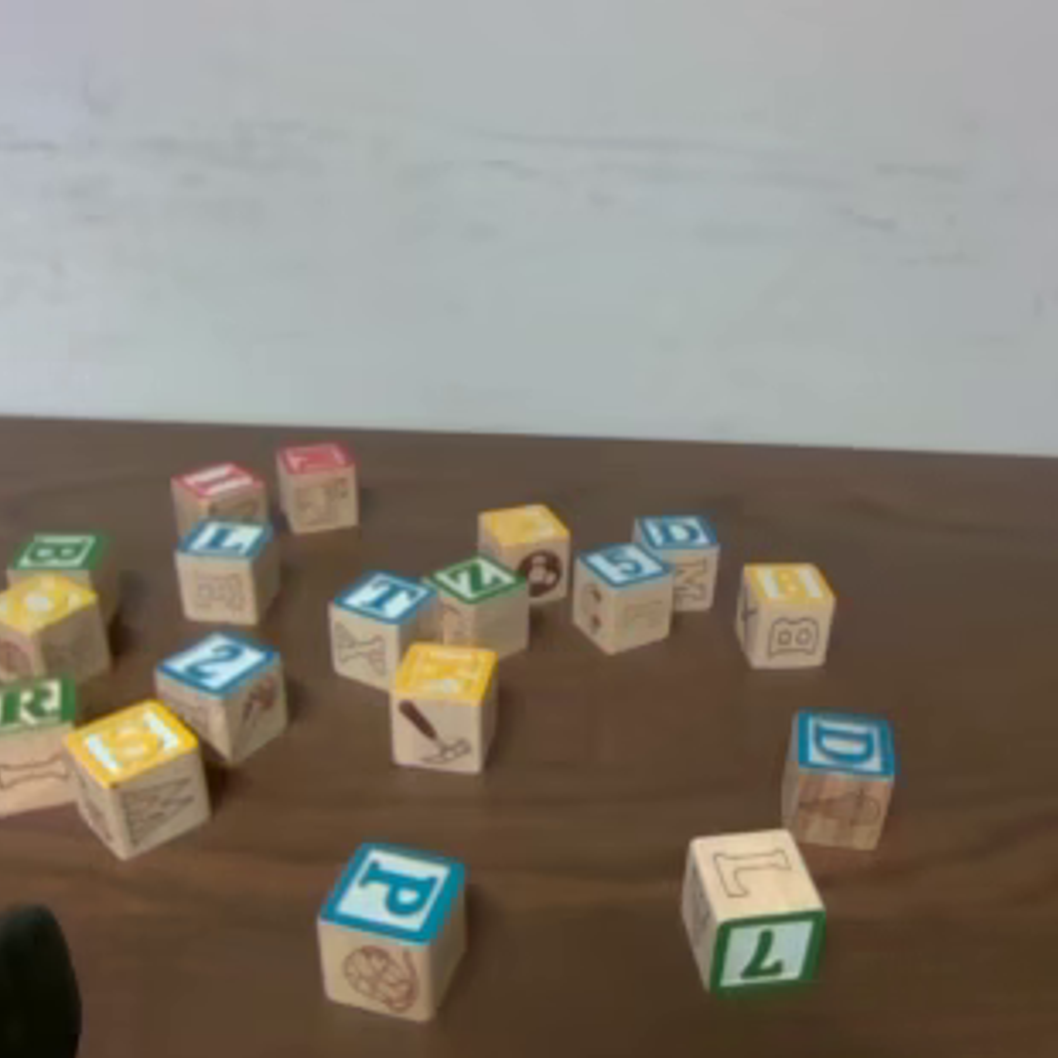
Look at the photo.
For the yellow-faced cube at (138, 752), the width is 37 mm.
Looking through the camera, the yellow-faced cube at (138, 752) is about 320 mm away.
